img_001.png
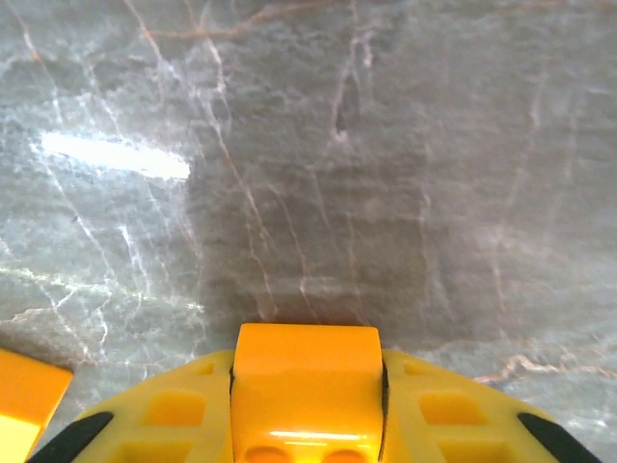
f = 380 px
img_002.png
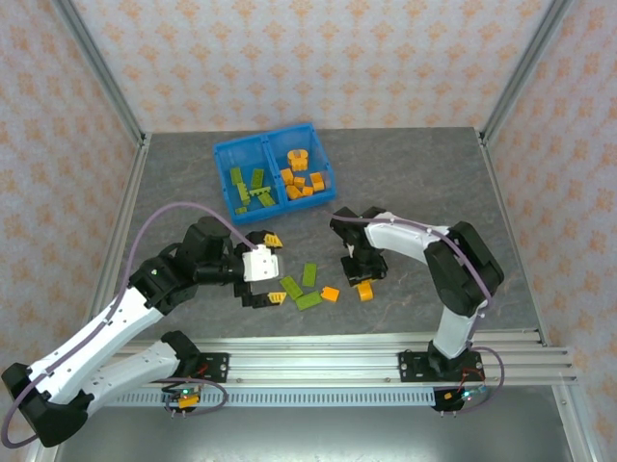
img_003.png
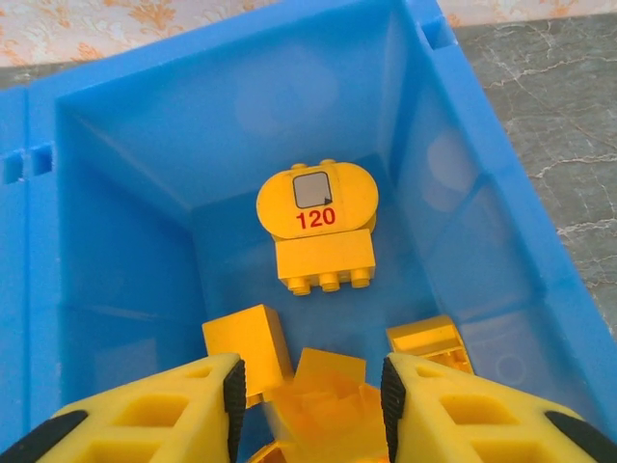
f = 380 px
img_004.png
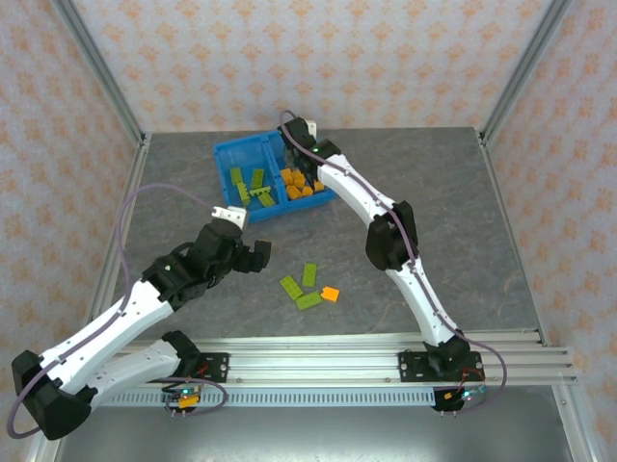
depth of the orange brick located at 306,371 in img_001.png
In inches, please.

3.1 in.

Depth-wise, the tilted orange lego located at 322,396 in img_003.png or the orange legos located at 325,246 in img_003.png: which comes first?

Closer: the tilted orange lego

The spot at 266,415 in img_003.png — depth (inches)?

It's roughly 7.1 in from the lens.

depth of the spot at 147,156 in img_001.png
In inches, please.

I'd estimate 2.7 in.

